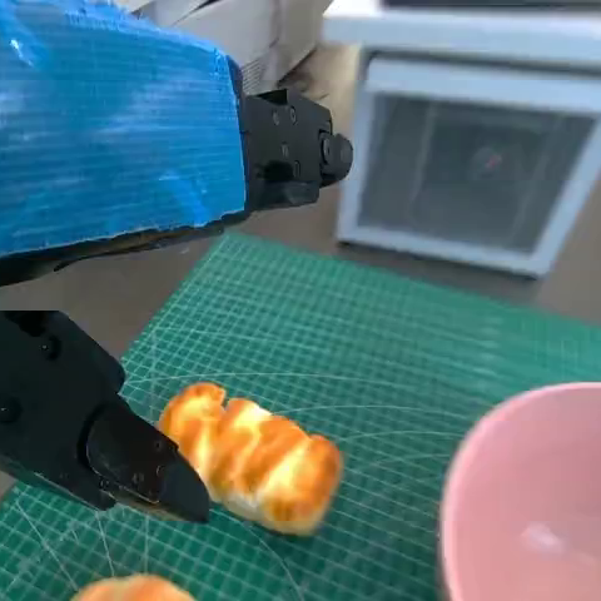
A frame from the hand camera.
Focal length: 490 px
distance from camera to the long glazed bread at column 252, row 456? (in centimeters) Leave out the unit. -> 27.3
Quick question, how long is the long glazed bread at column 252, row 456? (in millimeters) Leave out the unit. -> 110
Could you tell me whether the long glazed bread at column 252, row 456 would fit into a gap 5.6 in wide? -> Yes.
